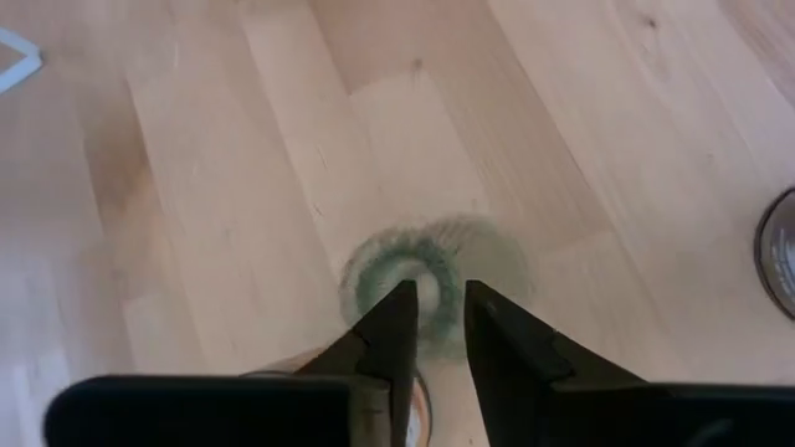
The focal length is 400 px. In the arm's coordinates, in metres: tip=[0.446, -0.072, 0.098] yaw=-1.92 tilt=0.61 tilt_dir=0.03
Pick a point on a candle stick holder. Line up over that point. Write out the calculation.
Candle stick holder: at (434, 276)
Where the gripper would land: (471, 306)
Gap right in the image ≈ -0.018 m
Gap up in the image ≈ 0.016 m
Image right, in the arm's axes = (cos(yaw), sin(yaw)) = (cos(-1.92), sin(-1.92)) = (-0.342, -0.940)
Image up, in the arm's axes = (-sin(yaw), cos(yaw)) = (0.940, -0.342)
Move = gap right · image right + gap up · image up = -0.018 · (-0.342, -0.940) + 0.016 · (0.940, -0.342) = (0.021, 0.011) m
Goal = tip + move = (0.446, -0.072) + (0.021, 0.011) = (0.467, -0.061) m
Distance to move = √(0.021² + 0.011²) = 0.024 m
Lined up to begin with (within 0.02 m)? 0.024 ≥ 0.02, so no
